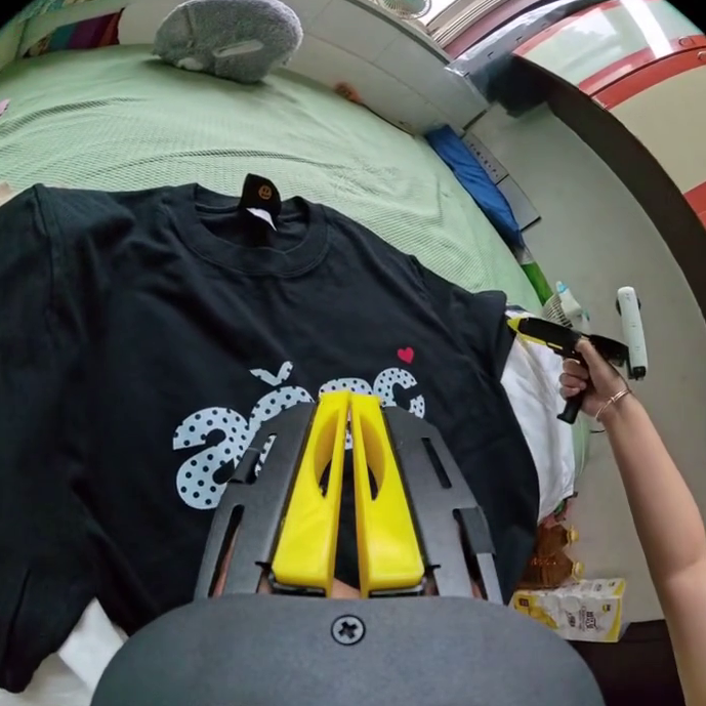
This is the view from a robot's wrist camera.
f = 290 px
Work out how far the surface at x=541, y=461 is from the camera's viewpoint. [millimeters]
384 millimeters

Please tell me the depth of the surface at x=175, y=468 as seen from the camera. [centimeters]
18 centimeters

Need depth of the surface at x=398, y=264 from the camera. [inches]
18 inches

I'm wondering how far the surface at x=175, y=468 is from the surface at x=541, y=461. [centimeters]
50 centimeters

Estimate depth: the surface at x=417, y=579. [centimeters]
5 centimeters

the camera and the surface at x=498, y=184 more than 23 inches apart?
yep

